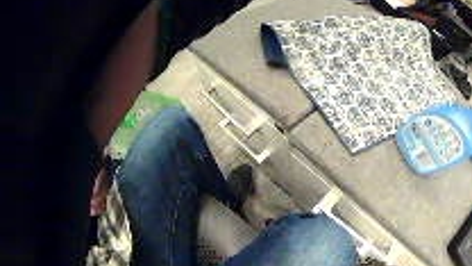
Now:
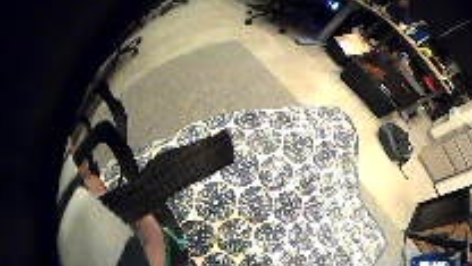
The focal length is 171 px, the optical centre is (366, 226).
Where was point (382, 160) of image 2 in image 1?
[445, 95]
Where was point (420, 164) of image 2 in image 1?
out of view
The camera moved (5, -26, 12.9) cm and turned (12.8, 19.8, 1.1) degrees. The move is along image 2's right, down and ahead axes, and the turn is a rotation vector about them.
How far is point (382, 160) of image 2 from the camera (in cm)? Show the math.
Match in image 1: (445, 95)
Lens distortion: too large to triangulate
Depth ≈ 133.8 cm
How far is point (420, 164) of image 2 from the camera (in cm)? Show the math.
Match in image 1: out of view, so can't triangulate
Depth ≈ 181.6 cm
